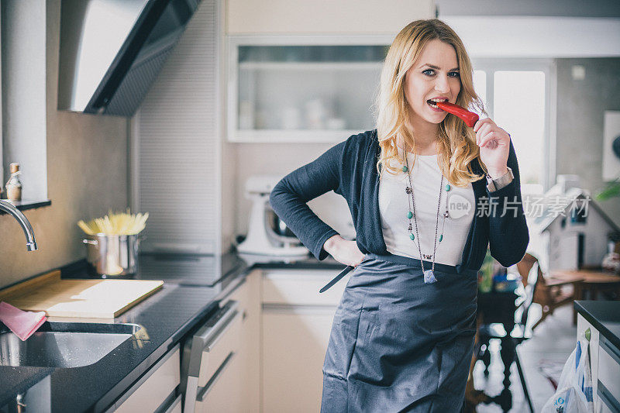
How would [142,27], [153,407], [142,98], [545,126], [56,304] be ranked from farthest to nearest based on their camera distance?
[545,126]
[142,98]
[142,27]
[56,304]
[153,407]

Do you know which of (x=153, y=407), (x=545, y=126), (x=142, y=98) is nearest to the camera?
(x=153, y=407)

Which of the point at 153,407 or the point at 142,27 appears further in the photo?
the point at 142,27

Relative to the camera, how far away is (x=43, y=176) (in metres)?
1.92

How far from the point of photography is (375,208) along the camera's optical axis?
1327 millimetres

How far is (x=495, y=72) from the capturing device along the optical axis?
6.21 metres

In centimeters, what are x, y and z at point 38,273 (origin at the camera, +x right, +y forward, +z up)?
(-93, 187, -23)

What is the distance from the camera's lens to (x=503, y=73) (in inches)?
245

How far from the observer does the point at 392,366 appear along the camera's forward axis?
4.26ft

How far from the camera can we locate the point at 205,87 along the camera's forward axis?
258cm

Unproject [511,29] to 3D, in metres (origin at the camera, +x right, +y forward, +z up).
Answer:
(1.70, 4.59, 1.49)

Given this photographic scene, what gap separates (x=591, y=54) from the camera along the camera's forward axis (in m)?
5.49

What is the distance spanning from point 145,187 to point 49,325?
1.25 m

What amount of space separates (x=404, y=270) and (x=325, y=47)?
1.67 metres

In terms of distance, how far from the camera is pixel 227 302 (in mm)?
1984

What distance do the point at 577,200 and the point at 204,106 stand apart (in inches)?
125

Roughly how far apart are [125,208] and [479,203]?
6.11ft

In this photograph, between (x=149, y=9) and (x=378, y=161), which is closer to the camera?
(x=378, y=161)

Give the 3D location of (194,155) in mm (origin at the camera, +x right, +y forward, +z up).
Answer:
(-550, 2602, 244)

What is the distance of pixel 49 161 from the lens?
6.35ft

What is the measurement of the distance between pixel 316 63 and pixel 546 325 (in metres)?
3.16

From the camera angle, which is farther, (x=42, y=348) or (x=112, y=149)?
(x=112, y=149)

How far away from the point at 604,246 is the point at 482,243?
3.77 m
